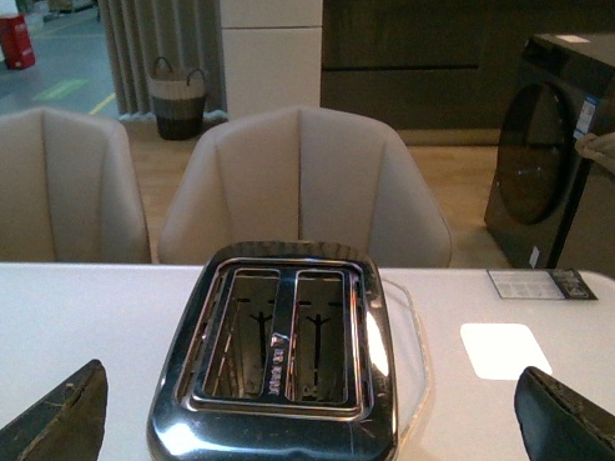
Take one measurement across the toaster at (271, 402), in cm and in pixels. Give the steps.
True size ~ 14.5 cm
Edge pixels: (152, 402), (396, 402)
Size in the image = 396 - 152 = 244 px
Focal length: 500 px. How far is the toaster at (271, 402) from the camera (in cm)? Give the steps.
Distance from the camera = focal length * true size / size in the image = 500 * 14.5 / 244 = 29.7 cm
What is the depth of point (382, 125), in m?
0.882
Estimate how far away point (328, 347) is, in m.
0.440
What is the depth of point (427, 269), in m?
0.762
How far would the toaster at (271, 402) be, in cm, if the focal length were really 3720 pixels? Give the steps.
Distance from the camera = focal length * true size / size in the image = 3720 * 14.5 / 244 = 221.1 cm
